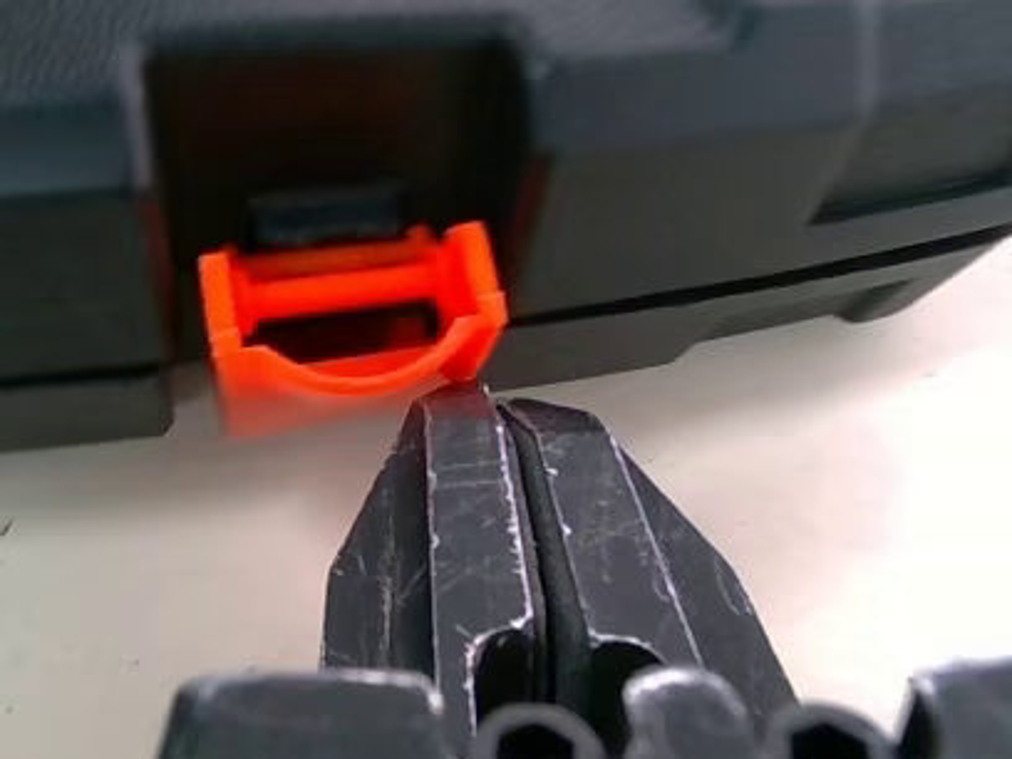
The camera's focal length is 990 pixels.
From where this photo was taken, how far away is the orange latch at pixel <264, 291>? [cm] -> Around 9.9 cm.
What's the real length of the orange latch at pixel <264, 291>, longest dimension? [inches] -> Around 1.1 in.
